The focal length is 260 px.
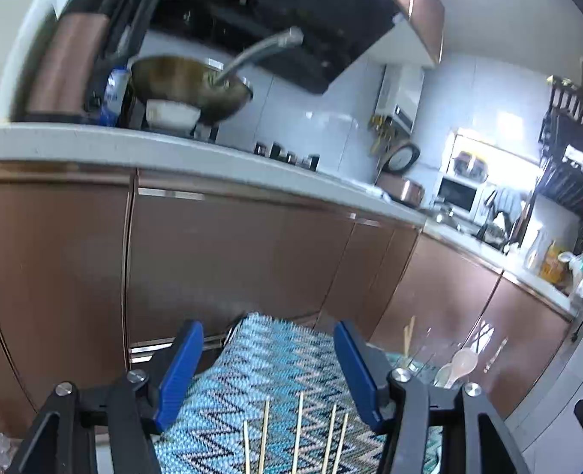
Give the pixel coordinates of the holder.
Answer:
(444, 364)

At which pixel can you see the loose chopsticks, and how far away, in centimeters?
[296, 445], 29.5 centimeters

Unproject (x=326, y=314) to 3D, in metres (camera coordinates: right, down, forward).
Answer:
(0.121, 0.255, 0.848)

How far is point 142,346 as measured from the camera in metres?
0.426

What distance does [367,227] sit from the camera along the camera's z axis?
78.7cm

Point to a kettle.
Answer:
[67,63]

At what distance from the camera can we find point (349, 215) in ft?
2.285

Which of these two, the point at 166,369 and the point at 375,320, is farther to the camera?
the point at 375,320

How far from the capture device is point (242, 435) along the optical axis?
0.292 m

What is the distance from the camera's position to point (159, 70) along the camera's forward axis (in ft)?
1.413

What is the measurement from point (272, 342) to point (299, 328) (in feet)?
0.306

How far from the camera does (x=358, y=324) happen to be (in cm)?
109.3

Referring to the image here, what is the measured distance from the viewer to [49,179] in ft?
0.743

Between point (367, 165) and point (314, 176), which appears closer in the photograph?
point (314, 176)

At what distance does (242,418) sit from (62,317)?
0.338m

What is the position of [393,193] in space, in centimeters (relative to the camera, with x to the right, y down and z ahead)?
(63.4, -27.3, 153.8)

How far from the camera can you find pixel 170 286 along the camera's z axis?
42.7cm

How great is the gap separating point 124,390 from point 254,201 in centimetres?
43.1

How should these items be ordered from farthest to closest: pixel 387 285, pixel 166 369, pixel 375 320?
pixel 375 320
pixel 387 285
pixel 166 369

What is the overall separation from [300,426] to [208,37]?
3.622 ft
